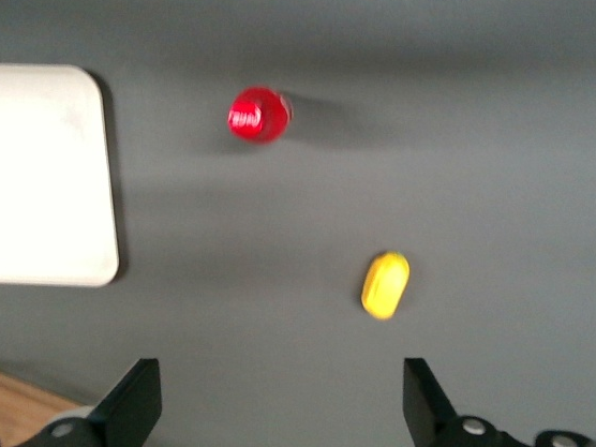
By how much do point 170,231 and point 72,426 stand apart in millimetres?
433

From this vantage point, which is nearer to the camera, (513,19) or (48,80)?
(513,19)

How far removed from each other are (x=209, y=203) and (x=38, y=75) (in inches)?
9.48

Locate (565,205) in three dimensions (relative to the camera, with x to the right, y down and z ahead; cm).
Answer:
(32.3, -2.2, 49.0)

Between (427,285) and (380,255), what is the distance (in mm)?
74

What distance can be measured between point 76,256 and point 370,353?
0.403 m

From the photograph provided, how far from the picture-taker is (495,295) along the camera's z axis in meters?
0.524

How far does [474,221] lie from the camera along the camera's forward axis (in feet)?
1.639

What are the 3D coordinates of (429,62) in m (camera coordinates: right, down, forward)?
(0.146, -0.179, 0.455)

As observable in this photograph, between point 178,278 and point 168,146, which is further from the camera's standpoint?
point 178,278

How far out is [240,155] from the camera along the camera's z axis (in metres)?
0.489

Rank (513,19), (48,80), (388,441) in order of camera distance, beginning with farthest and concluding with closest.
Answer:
(388,441), (48,80), (513,19)

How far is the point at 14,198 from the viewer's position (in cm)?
51.2

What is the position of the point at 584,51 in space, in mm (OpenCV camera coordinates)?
(315, -189, 446)

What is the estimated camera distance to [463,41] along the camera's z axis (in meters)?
0.448

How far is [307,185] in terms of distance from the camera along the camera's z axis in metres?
0.496

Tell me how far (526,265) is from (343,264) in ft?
0.755

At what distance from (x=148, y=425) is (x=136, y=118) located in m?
0.424

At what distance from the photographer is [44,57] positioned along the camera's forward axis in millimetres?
468

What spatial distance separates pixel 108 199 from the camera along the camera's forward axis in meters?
0.507

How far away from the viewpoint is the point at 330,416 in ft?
1.908

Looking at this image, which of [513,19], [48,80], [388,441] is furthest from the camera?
[388,441]

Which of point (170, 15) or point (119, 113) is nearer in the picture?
point (170, 15)
